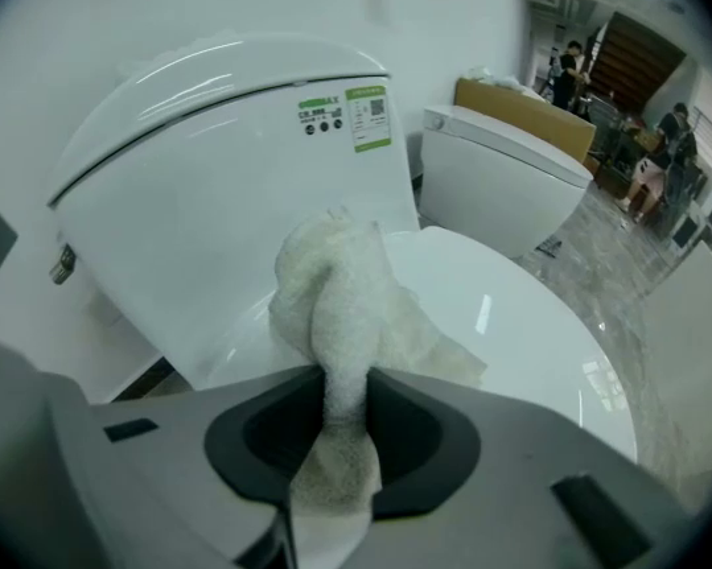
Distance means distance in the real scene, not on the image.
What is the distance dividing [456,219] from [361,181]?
2.625ft

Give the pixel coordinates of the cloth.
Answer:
[336,285]

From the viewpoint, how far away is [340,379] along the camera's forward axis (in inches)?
3.84

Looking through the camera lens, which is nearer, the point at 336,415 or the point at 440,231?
the point at 336,415

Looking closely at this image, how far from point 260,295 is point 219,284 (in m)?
0.048

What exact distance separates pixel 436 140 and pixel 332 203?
745mm

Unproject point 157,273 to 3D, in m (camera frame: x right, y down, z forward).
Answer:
(-0.172, -0.006, 0.127)

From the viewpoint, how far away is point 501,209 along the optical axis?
0.667m

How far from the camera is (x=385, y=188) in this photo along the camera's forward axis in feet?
0.844

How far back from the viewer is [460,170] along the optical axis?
68.5 centimetres

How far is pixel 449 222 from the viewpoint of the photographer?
0.896 metres

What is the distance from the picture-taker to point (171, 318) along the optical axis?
14.6cm

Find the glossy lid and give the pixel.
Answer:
[522,330]

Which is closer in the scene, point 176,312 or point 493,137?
point 176,312

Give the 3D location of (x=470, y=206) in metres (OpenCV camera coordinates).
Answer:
(0.501, -0.327, 0.759)

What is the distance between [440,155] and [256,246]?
84.8 centimetres

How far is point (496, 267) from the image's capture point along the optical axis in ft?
0.634

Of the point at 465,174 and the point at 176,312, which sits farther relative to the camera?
the point at 465,174

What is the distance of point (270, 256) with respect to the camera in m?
0.203
